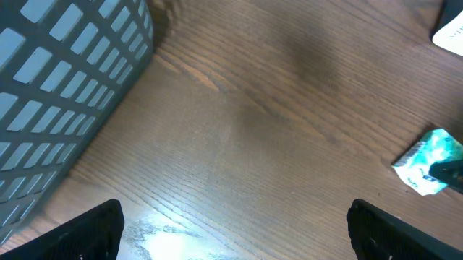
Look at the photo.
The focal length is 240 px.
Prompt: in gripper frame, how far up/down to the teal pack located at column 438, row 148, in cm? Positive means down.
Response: 7.8

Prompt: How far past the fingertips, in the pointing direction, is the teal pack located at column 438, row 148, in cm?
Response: 18.4

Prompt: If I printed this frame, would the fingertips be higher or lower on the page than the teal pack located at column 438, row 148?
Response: lower

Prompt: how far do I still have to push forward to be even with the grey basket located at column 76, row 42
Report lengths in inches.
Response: 4.6

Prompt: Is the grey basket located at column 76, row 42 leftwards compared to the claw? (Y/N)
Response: Y

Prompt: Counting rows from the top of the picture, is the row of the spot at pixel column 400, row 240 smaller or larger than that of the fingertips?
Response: larger

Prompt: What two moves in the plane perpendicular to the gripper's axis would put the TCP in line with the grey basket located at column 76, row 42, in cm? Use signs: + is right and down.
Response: -11.9, -5.4

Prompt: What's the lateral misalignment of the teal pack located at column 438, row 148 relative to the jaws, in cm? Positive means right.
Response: 25.9

